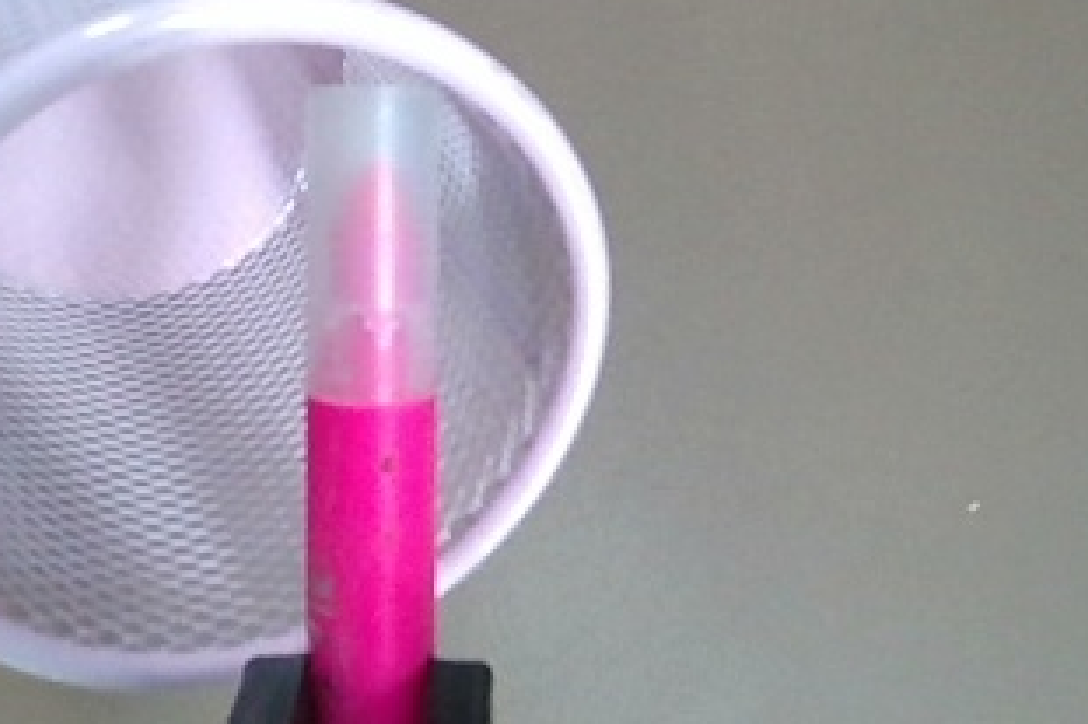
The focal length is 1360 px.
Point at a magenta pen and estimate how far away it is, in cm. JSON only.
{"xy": [372, 134], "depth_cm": 13.9}
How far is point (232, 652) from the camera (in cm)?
17.4
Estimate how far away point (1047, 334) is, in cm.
35.9
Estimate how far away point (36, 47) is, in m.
0.132
